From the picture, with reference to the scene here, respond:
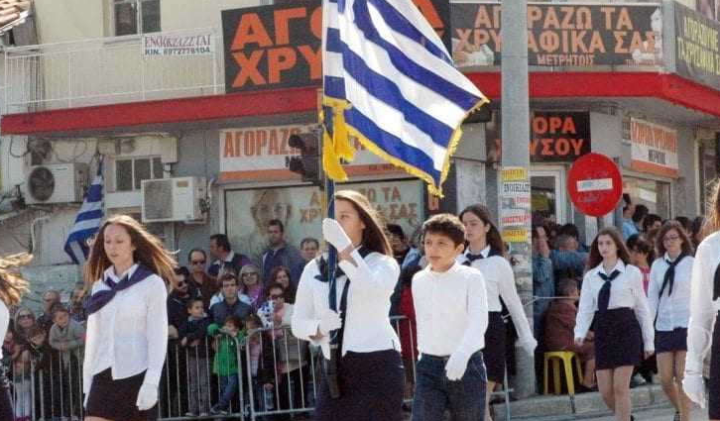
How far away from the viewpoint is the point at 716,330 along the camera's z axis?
24.4 ft

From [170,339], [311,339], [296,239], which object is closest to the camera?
[311,339]

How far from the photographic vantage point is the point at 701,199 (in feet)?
82.6

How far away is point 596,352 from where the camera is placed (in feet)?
42.8

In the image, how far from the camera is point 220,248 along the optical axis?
20.1 meters

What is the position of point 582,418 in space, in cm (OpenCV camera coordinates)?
(210, 197, 1625)

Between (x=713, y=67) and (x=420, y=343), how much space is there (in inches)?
609

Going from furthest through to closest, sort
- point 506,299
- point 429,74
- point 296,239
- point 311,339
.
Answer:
point 296,239 > point 506,299 > point 429,74 > point 311,339

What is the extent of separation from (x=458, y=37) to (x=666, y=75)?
293cm

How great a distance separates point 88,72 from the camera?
23.1m

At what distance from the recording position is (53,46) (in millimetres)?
23256

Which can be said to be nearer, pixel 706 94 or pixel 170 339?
pixel 170 339

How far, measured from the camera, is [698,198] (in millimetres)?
24990

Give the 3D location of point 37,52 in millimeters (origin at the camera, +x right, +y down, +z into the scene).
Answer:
(-4371, -2135, 23289)

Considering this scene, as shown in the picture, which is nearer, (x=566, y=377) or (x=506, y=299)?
(x=506, y=299)

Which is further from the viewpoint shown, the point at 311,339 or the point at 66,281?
the point at 66,281

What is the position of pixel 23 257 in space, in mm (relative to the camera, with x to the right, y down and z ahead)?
(-1897, 263, 9700)

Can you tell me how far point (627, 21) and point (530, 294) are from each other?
5447 mm

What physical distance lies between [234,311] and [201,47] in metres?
6.39

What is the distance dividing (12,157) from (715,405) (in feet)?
57.3

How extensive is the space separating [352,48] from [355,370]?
6.29 ft

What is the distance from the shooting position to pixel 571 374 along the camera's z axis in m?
17.2

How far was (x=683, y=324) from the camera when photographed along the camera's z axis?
13.3 m
